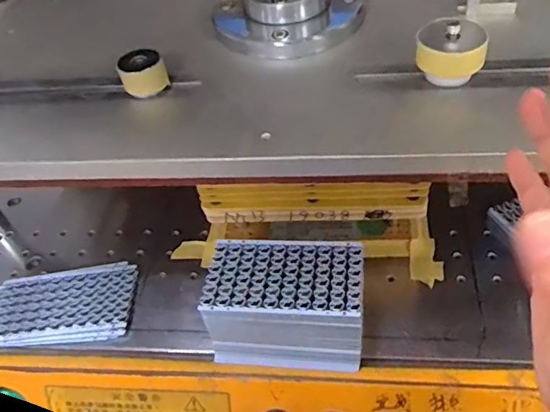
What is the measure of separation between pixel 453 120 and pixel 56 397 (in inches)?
15.11

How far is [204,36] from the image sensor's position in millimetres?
476

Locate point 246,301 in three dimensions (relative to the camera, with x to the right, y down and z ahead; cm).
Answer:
(-2.0, 6.8, 36.8)

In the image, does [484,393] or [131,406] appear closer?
[484,393]

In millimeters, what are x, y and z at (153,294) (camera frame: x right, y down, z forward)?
(-110, 81, 473)

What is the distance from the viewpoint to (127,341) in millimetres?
443

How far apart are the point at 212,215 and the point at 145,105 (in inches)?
4.57

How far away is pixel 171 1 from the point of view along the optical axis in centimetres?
54.1

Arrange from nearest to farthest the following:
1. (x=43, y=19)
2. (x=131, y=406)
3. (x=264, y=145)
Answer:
(x=264, y=145), (x=131, y=406), (x=43, y=19)

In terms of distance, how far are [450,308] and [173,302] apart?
0.241 meters

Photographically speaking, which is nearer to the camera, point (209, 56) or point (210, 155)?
point (210, 155)

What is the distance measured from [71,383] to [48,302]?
0.080m

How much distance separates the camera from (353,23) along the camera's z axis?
17.63 inches

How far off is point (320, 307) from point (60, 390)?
0.236 meters

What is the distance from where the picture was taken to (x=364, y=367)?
1.292ft

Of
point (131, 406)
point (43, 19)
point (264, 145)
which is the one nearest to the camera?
point (264, 145)

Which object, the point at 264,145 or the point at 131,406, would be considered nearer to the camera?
the point at 264,145

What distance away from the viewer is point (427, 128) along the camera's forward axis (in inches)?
13.58

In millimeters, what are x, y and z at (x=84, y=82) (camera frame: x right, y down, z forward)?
(-162, -106, 447)

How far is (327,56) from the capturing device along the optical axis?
0.425 metres

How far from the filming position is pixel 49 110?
414 mm

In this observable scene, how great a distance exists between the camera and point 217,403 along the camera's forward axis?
41.4cm

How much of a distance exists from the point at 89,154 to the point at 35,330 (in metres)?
0.181
